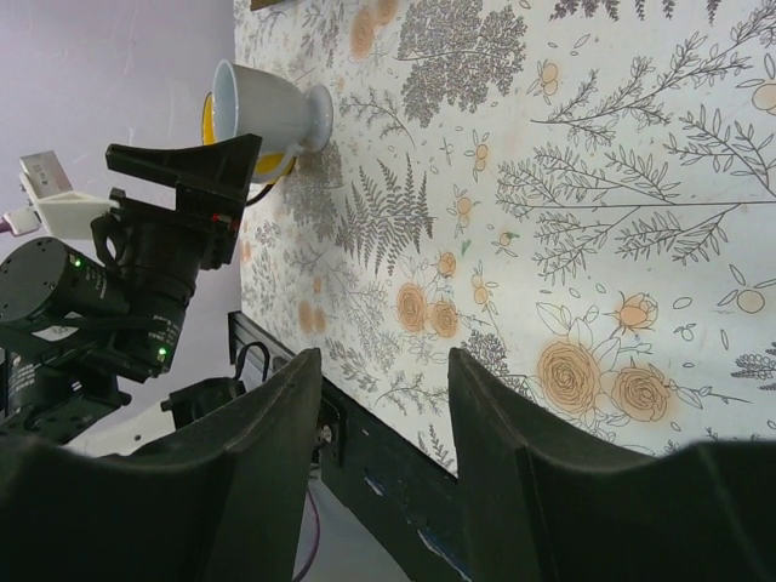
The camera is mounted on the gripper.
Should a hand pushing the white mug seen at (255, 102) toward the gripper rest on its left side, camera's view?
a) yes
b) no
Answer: a
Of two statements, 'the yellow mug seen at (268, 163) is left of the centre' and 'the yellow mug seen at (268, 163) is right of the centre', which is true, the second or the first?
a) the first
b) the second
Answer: a
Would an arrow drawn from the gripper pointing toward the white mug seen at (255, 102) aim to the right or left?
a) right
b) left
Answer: b
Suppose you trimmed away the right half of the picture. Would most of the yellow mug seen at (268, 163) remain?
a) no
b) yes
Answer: b
